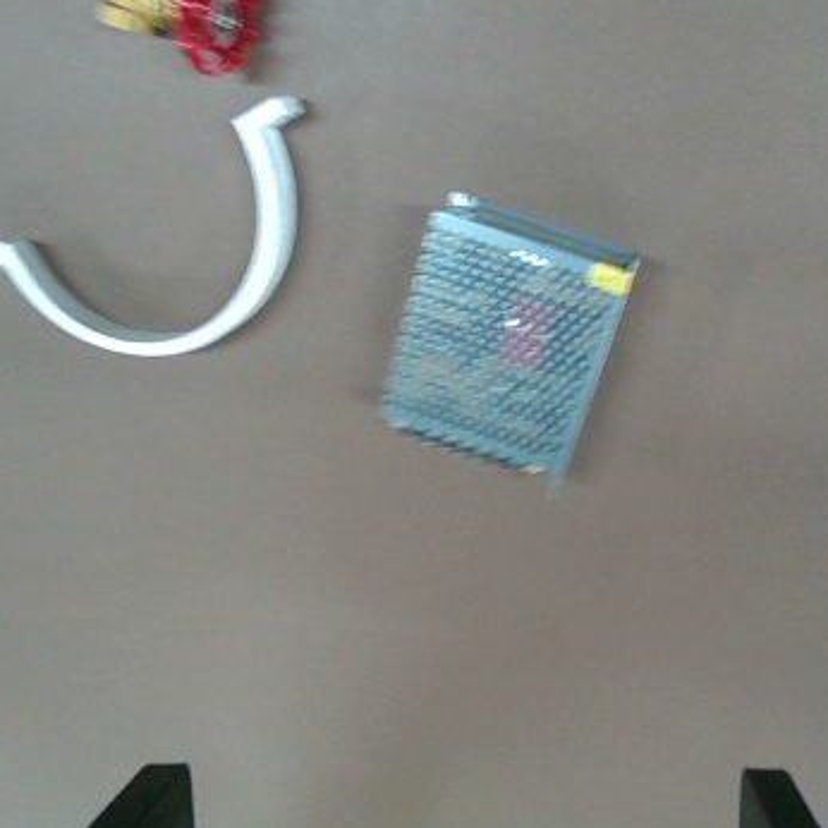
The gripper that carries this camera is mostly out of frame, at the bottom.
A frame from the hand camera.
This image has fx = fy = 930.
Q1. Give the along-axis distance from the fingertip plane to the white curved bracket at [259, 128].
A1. approximately 30.3cm

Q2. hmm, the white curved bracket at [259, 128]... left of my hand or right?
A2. left

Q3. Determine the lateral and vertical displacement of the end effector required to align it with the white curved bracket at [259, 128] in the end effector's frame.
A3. left by 11.9cm and up by 20.1cm

